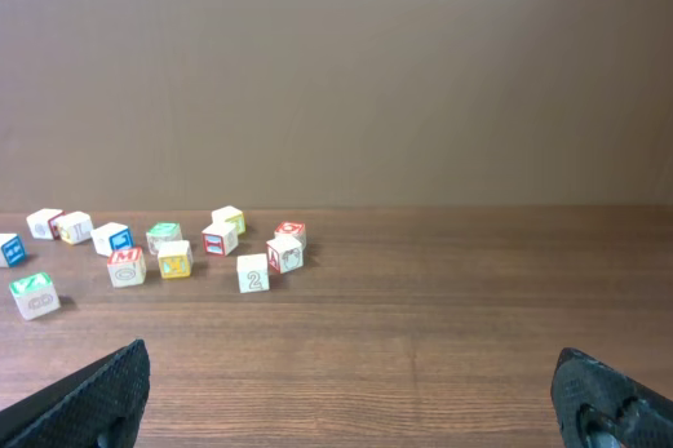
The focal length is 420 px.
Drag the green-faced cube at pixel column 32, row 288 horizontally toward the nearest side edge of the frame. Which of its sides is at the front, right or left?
left

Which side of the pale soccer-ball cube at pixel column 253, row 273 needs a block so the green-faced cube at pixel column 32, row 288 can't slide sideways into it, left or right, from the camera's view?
left

